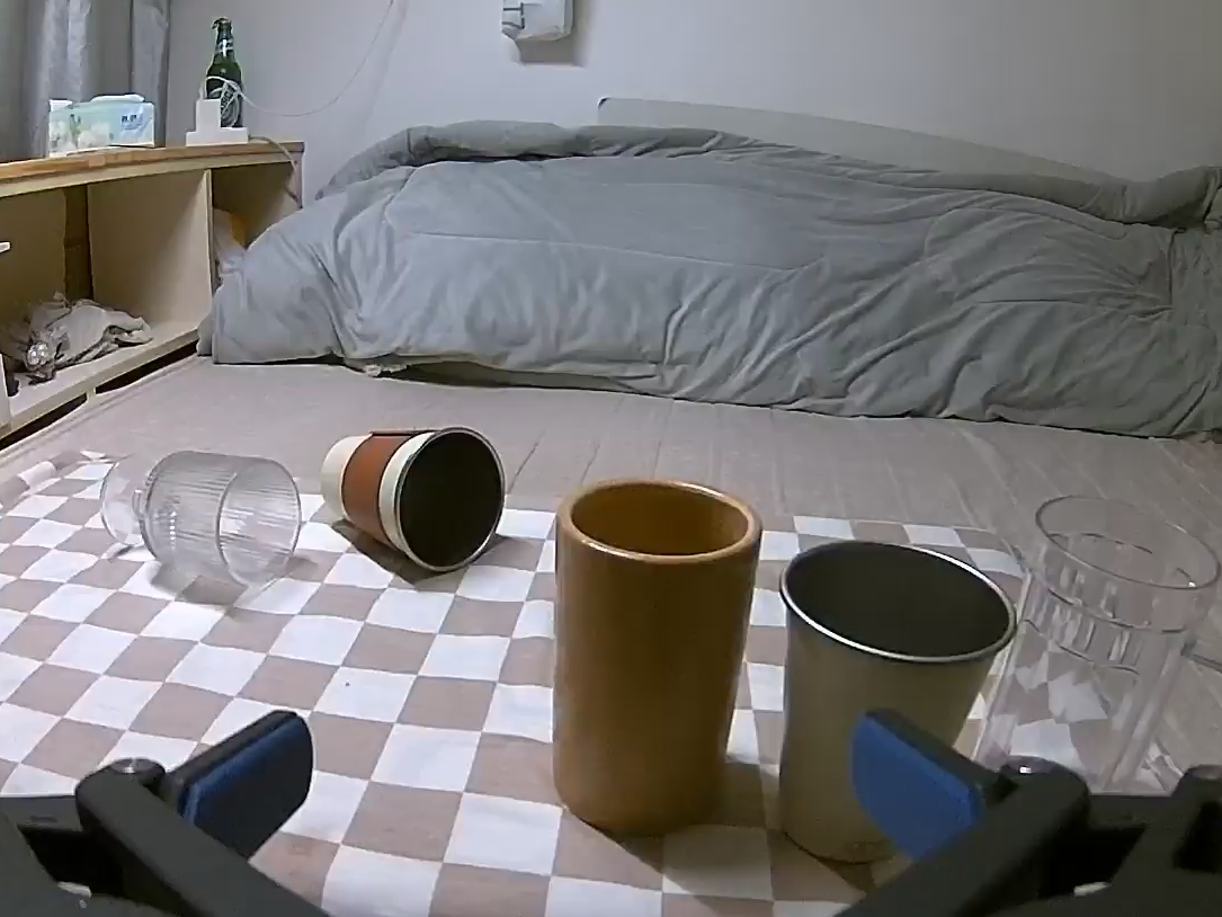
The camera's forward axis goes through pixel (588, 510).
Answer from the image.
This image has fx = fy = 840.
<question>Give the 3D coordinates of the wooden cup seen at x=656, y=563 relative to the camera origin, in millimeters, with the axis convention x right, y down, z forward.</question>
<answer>(20, 16, 256)</answer>
